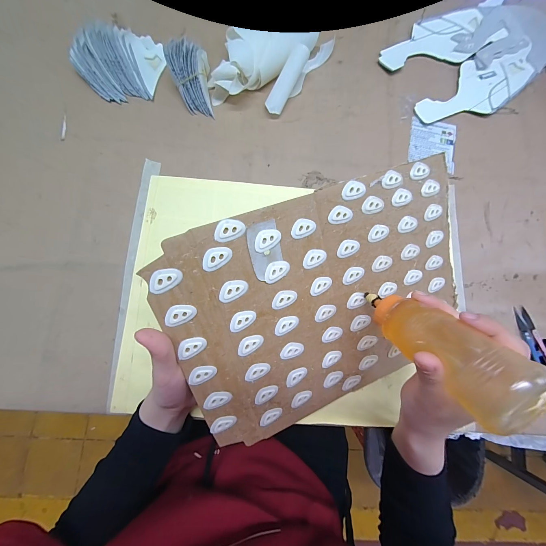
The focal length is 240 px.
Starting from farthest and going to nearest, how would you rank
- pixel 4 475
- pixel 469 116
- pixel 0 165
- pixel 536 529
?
pixel 536 529
pixel 4 475
pixel 469 116
pixel 0 165

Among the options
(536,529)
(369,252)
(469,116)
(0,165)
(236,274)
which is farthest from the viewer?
(536,529)

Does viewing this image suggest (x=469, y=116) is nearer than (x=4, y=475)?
Yes

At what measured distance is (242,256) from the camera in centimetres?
21.0

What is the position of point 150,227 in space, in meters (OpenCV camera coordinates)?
(-0.168, -0.063, 0.333)

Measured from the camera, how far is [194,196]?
349 millimetres

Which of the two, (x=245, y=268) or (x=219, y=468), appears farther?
(x=219, y=468)

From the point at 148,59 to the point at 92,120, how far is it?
4.84 inches

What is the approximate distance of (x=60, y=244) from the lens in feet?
1.039

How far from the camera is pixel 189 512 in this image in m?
0.253

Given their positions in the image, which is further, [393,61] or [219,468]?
[393,61]

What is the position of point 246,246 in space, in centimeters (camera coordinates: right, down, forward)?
(-2.3, -2.3, 20.9)

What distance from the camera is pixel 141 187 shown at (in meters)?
0.341

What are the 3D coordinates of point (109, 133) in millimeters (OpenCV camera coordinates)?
(-234, -200, 349)

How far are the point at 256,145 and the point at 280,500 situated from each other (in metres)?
0.504

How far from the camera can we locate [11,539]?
0.704 ft

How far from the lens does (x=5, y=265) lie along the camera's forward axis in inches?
12.07

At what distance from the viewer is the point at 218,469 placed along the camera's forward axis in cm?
35.5

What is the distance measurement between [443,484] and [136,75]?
2.171 feet

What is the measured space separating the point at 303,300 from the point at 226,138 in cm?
27.5

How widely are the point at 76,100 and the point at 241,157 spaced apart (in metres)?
0.256

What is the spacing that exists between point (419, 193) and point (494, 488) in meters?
1.342

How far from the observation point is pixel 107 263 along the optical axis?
323 millimetres
